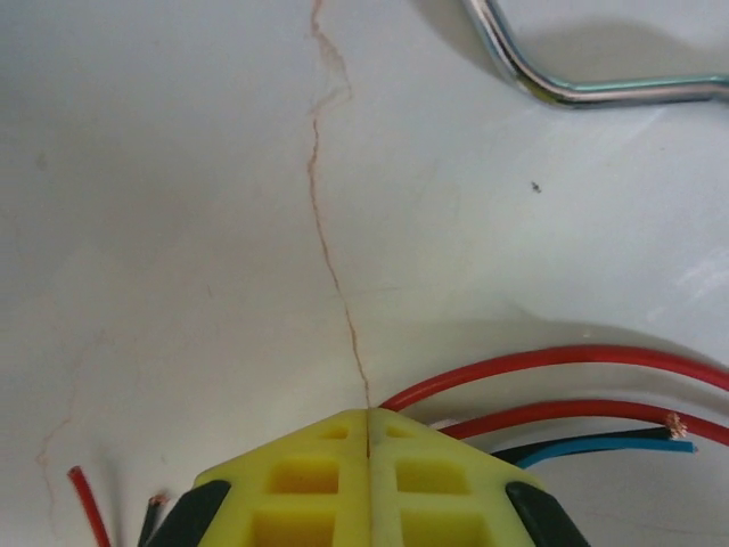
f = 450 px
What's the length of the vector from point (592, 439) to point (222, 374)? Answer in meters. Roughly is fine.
0.08

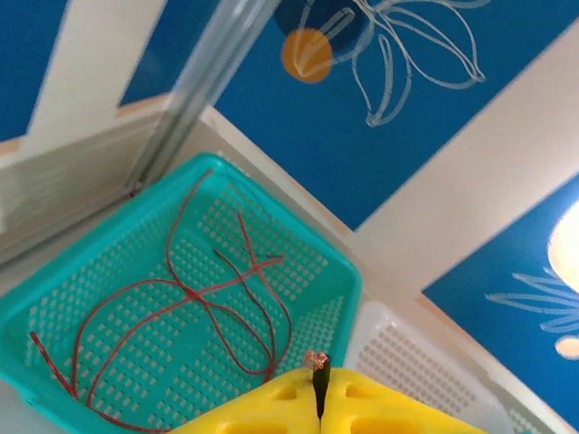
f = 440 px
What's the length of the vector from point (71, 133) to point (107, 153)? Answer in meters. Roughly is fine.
0.10

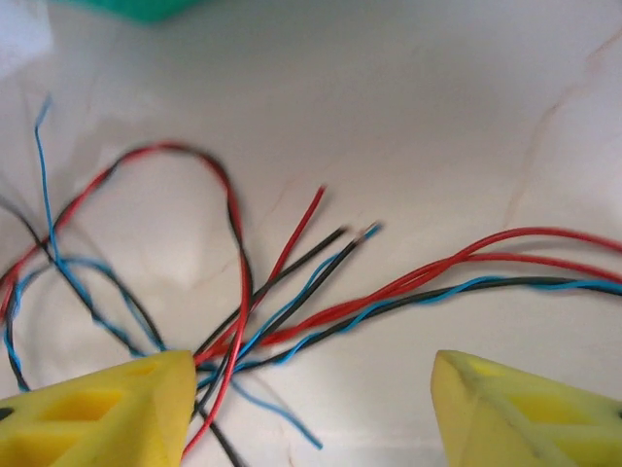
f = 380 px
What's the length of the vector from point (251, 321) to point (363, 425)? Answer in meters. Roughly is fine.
0.08

